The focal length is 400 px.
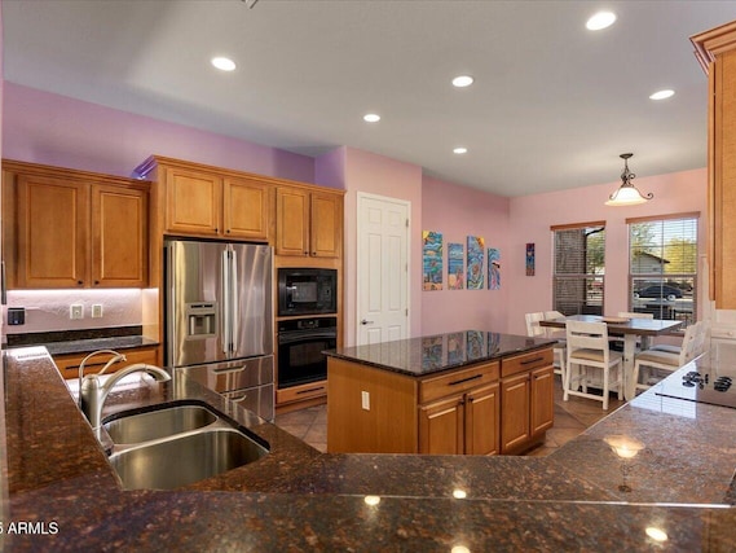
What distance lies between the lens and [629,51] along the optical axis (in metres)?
2.43

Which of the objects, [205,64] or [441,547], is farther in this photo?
[205,64]

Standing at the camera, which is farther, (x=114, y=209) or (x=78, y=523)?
(x=114, y=209)

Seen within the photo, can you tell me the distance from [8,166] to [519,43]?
136 inches

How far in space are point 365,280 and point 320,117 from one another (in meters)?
1.75

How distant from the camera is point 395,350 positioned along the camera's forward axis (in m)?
2.68

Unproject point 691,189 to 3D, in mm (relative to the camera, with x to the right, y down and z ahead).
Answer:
(4189, -1121, 5050)

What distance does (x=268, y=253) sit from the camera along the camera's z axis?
146 inches

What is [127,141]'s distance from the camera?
11.6 feet

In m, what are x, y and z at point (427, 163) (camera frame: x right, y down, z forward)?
(0.74, -1.40, 4.94)

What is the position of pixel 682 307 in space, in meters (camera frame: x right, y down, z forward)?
(4.27, 0.42, 5.30)

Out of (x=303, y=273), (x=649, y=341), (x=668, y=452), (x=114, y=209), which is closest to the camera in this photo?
(x=668, y=452)

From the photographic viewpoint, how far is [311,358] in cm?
405

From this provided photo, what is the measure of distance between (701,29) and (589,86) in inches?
28.8

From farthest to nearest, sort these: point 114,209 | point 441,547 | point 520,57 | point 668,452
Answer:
point 114,209 > point 520,57 > point 668,452 > point 441,547

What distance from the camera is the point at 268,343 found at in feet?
12.2

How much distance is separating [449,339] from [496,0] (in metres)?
2.20

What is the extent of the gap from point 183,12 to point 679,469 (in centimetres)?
286

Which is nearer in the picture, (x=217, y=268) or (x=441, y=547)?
(x=441, y=547)

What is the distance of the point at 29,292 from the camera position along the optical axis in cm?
313

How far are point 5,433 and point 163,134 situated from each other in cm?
359

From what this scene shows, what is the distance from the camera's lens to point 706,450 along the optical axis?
3.62ft

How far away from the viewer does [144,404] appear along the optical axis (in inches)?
61.0
